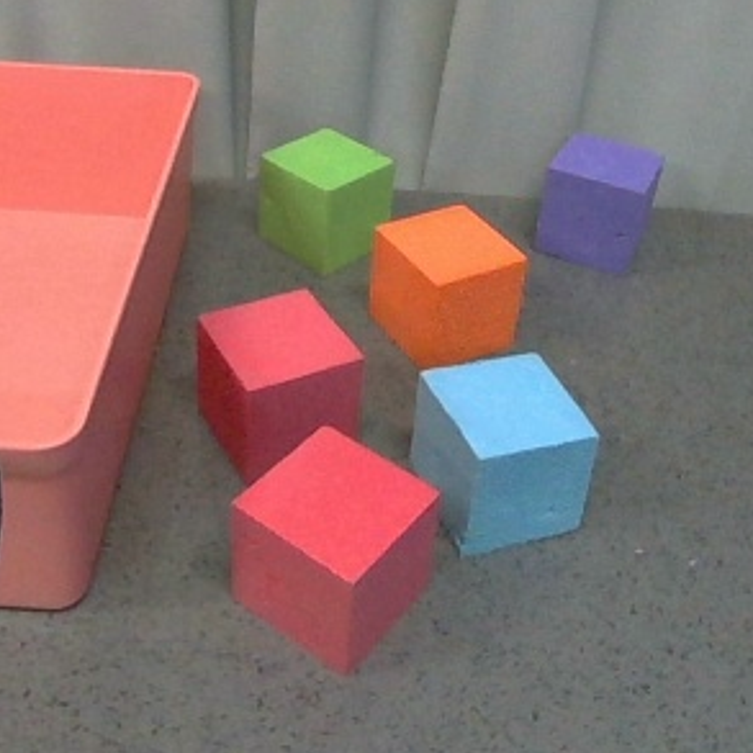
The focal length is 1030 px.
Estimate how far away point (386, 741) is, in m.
0.373
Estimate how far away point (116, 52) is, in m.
0.681
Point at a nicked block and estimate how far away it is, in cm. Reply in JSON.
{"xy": [335, 528], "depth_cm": 38.3}
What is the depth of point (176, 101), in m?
0.626
